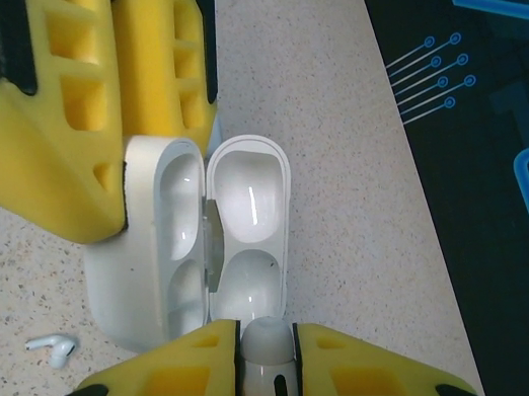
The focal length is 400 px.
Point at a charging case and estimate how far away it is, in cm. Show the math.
Position in the image: (197, 256)
Endpoints: (94, 244), (287, 244)
Size in the image = 287 - 94 = 193 px
True size: about 4.9 cm
Distance = focal length * true size / size in the image = 400 * 4.9 / 193 = 10.2 cm
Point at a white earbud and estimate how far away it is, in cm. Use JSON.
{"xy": [62, 344], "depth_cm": 28.5}
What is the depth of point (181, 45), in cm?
10.6
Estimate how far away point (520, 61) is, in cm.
56.2
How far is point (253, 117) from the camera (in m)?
0.484
